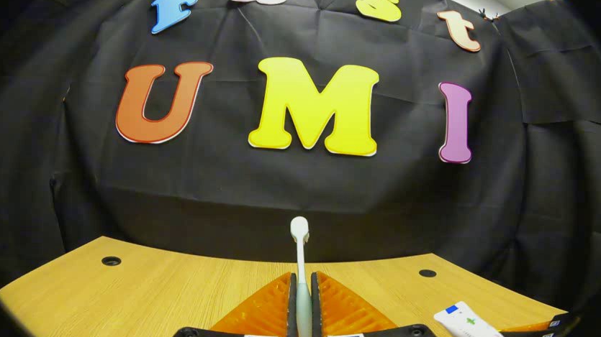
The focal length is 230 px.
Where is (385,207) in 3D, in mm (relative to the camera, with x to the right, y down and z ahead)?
(238, 122, 606)

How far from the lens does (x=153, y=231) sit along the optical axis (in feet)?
1.713

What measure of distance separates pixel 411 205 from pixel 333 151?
299 millimetres

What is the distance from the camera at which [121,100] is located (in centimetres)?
52.0

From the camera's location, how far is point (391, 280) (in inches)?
18.71

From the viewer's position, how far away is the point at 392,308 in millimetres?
351

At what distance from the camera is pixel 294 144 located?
0.595 metres

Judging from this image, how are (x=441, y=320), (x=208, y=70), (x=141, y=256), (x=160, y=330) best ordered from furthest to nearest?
1. (x=208, y=70)
2. (x=141, y=256)
3. (x=441, y=320)
4. (x=160, y=330)

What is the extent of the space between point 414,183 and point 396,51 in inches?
20.31

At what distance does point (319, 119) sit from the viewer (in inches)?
23.76

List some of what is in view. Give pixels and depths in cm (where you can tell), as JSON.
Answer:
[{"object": "desktop", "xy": [135, 297], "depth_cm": 28.4}, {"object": "toothpaste tube", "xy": [466, 324], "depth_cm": 24.1}, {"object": "slim white plastic toothbrush", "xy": [299, 253]}]

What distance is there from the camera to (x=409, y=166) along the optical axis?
0.616 meters

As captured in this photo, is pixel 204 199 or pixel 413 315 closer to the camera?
pixel 413 315

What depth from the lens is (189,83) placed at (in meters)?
0.569

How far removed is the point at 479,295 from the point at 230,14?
117.1cm

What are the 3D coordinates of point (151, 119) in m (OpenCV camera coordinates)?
(-0.421, -0.163, 0.541)

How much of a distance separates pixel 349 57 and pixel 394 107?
0.222m

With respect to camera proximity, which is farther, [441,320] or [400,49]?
[400,49]
